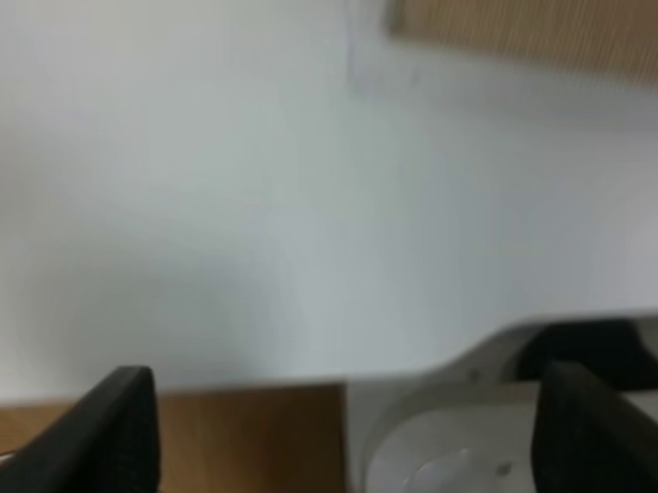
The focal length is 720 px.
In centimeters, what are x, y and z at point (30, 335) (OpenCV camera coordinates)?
(-15.6, 4.6, 38.0)

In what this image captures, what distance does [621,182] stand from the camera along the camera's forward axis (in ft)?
1.24

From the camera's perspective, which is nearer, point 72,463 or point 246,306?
point 72,463

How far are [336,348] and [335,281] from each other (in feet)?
0.12

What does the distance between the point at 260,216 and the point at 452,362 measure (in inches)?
5.21

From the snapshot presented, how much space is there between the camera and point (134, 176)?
0.36m

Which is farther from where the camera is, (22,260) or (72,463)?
(22,260)

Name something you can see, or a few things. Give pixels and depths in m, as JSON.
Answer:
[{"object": "brown linen bag", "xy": [553, 11], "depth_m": 0.310}]

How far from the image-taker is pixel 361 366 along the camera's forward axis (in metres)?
0.39

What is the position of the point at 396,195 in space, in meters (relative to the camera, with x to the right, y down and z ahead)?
(0.035, -0.026, 0.372)

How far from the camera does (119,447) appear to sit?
4.08 inches

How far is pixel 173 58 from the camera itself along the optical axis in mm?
349

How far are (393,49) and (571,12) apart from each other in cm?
8.4

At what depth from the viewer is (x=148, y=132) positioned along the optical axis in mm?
357

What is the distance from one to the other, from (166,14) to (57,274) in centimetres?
14.2

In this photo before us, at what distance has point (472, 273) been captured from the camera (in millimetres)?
384

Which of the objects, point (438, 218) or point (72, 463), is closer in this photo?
point (72, 463)

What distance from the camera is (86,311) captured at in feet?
1.24
